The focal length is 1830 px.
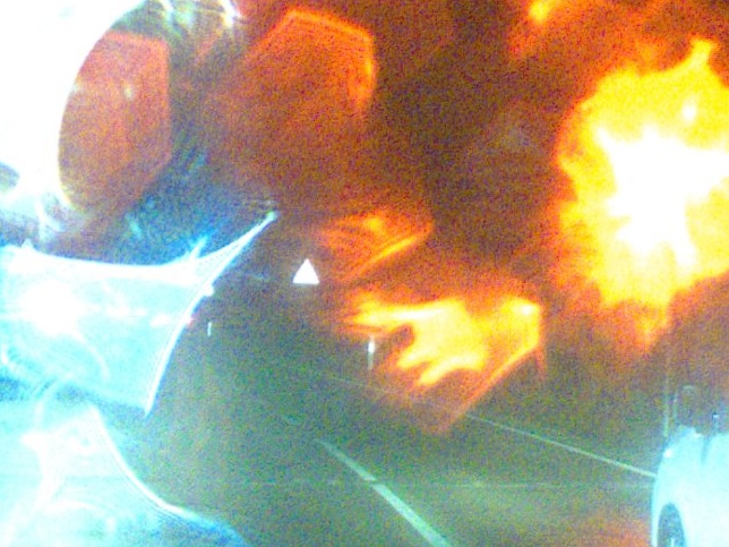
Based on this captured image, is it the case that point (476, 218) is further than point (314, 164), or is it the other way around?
point (314, 164)

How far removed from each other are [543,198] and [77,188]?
1229 centimetres

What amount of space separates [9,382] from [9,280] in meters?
8.01

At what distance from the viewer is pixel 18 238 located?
4068 cm

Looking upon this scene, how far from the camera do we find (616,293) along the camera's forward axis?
27.3 meters

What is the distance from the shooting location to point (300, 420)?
196ft

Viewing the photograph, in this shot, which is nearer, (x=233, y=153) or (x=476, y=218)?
(x=476, y=218)

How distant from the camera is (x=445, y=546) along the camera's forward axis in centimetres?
1285

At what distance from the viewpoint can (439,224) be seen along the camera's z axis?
59.8 m

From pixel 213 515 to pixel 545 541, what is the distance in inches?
108

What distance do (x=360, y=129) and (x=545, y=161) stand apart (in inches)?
577

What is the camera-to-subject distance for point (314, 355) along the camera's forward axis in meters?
59.8

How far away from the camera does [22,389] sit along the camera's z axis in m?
33.0

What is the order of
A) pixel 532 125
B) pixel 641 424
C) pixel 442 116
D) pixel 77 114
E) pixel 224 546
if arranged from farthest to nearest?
1. pixel 442 116
2. pixel 532 125
3. pixel 77 114
4. pixel 641 424
5. pixel 224 546

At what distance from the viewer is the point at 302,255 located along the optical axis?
59.9 meters

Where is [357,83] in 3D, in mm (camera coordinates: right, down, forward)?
(-305, -7020, 71356)

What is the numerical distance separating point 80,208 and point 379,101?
30.1 meters

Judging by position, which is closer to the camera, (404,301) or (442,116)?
(442,116)

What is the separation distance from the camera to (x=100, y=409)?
134 ft

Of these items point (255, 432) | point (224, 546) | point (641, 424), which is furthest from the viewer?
point (255, 432)

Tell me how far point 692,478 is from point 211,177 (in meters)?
51.2

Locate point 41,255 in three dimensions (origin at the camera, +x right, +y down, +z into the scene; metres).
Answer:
(-7.25, -0.39, 40.79)

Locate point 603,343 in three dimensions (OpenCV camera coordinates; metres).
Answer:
(3.52, 0.98, 26.93)
